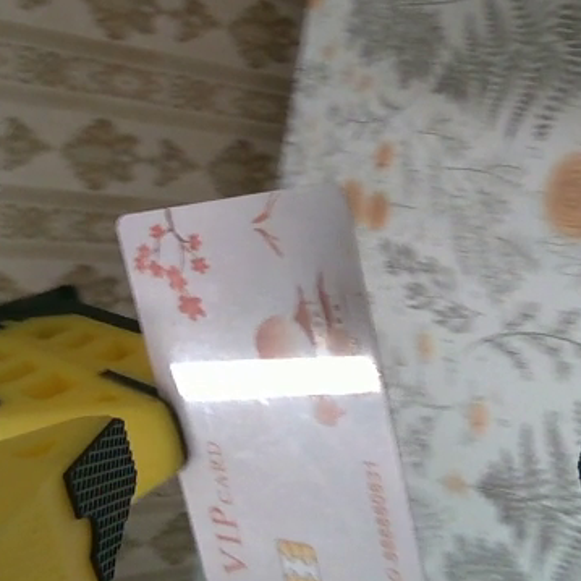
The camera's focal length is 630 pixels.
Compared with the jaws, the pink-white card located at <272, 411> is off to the left.
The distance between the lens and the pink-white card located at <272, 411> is 0.12 m.
